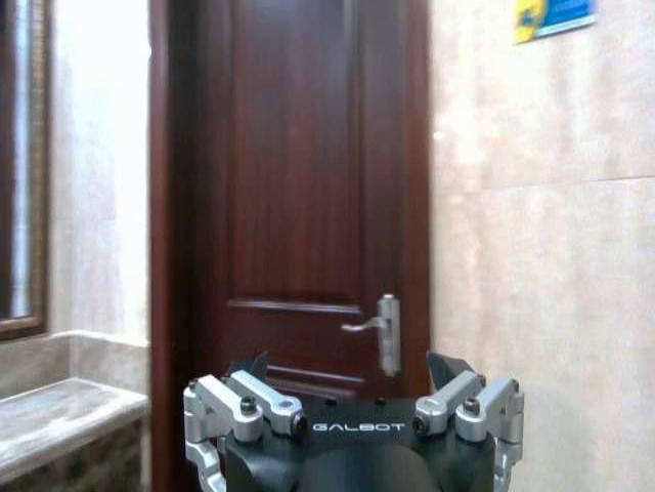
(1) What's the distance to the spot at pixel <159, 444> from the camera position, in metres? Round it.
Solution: The spot at pixel <159, 444> appears at a camera distance of 0.94 m.
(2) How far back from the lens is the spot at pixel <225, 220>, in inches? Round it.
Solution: The spot at pixel <225, 220> is at a depth of 39 in.
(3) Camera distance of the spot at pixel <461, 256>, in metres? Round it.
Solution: Seen from the camera, the spot at pixel <461, 256> lies at a depth of 0.65 m.
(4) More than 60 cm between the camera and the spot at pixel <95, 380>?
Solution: yes
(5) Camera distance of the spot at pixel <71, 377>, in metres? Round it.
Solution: The z-distance from the camera to the spot at pixel <71, 377> is 1.08 m.
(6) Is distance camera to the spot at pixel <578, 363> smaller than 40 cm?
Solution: no
